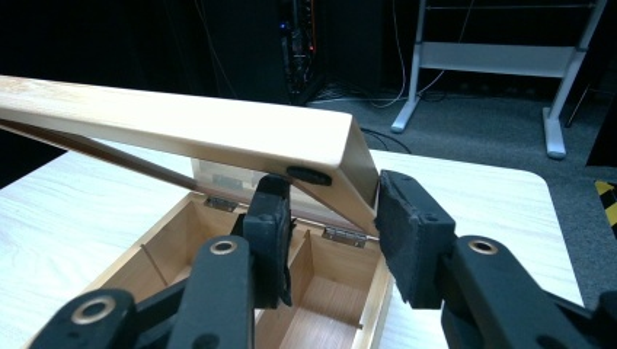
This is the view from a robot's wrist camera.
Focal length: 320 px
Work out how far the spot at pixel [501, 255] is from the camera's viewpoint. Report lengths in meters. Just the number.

0.07

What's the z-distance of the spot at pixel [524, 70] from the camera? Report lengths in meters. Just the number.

1.71

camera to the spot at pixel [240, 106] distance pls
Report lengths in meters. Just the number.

0.09

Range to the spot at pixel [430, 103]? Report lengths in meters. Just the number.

2.10

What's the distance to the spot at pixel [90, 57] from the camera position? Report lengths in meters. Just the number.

1.40

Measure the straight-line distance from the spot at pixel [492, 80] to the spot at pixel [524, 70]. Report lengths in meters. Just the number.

0.47

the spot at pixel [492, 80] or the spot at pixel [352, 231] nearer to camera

spot at pixel [352, 231]

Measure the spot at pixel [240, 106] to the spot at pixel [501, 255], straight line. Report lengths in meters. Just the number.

0.07

